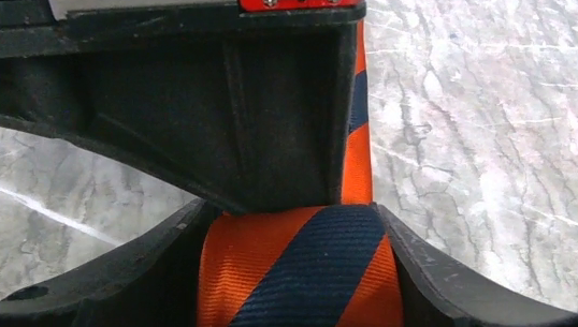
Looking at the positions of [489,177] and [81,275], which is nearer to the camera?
[81,275]

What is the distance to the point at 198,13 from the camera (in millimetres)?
72

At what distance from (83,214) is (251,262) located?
8.2cm

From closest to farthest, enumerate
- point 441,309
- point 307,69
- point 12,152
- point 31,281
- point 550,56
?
point 441,309 < point 307,69 < point 31,281 < point 12,152 < point 550,56

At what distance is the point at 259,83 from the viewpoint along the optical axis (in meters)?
0.10

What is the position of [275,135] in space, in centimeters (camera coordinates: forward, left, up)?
(10.5, 0.3, 0.6)

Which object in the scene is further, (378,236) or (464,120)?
(464,120)

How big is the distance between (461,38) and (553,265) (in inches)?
4.23

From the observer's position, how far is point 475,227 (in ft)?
0.53

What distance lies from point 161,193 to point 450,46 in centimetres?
14.0

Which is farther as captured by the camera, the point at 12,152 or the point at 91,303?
the point at 12,152

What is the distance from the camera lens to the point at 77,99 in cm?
9.6

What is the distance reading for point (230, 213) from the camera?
11.8 cm

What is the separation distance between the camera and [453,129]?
0.18m

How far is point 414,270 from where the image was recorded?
90mm

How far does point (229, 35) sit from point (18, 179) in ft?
0.39

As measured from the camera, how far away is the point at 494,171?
0.17 metres

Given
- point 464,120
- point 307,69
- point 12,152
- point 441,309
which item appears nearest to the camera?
point 441,309

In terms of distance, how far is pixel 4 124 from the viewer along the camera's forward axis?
9.3 centimetres

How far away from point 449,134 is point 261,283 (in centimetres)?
11.5

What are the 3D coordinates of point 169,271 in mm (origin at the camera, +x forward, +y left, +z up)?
(104, 26, -24)

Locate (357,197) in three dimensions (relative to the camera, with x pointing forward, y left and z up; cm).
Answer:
(15.1, -2.3, -1.1)

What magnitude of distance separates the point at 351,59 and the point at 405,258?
0.141 feet
